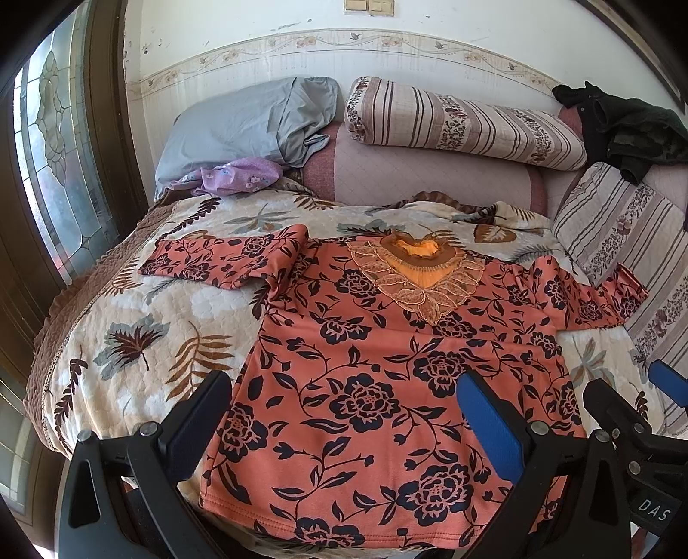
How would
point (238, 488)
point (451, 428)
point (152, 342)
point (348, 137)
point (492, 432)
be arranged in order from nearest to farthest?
point (492, 432), point (238, 488), point (451, 428), point (152, 342), point (348, 137)

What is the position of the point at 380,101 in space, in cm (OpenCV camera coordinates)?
(8.9, -46.4, 50.0)

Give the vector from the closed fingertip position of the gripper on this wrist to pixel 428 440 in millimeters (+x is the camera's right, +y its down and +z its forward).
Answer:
(87, 112, 98)

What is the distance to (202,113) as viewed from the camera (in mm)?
679

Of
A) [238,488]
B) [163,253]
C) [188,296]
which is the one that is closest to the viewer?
[238,488]

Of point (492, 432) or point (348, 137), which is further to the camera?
point (348, 137)

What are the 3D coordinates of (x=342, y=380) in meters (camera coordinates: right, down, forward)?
(-0.001, 0.096, 0.289)

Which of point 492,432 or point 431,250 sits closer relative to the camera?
point 492,432

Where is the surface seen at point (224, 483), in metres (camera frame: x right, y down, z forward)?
(-0.119, 0.189, 0.196)

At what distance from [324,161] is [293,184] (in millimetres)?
108

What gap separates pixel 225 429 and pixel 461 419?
0.26m

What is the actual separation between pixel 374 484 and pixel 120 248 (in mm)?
755

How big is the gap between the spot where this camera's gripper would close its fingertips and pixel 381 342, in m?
0.20

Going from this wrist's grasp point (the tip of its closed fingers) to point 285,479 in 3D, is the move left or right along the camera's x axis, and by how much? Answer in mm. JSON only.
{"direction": "left", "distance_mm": 56}

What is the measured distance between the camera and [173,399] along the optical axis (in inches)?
10.07

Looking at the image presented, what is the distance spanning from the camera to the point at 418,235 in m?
0.57

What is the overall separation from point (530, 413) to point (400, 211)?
1.819 ft

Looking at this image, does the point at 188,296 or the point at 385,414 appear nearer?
the point at 385,414

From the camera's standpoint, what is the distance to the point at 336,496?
19.7 centimetres

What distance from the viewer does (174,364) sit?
0.29m

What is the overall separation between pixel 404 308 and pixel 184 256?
449mm

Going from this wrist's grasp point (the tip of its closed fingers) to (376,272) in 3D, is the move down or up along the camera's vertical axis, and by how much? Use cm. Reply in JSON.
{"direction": "up", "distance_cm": 7.5}

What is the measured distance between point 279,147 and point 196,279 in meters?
0.44

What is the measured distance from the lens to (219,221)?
1.945 feet

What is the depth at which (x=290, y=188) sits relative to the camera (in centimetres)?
68.9

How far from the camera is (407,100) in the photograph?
0.50 meters

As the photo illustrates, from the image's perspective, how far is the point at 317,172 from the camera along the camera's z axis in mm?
681
